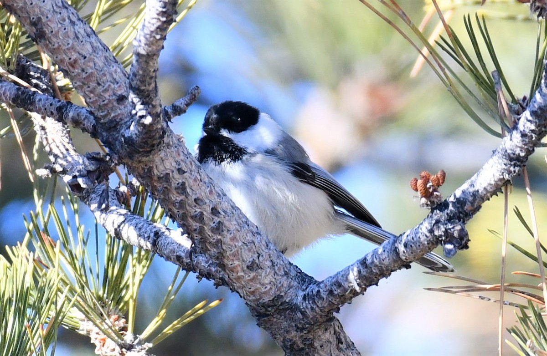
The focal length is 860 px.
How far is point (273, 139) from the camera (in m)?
0.377
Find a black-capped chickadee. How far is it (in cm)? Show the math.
Pixel: (281, 181)
Opposite edges: (203, 127), (452, 269)
Size in pixels = sqrt((452 - 203)^2 + (269 - 127)^2) = 287 px
Physical size ≈ 12.0 cm
Distance from the camera = focal length * physical size / size in pixels = 860 * 12.0 / 287 = 36.0 cm
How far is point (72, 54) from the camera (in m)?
0.231
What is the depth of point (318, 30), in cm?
36.6
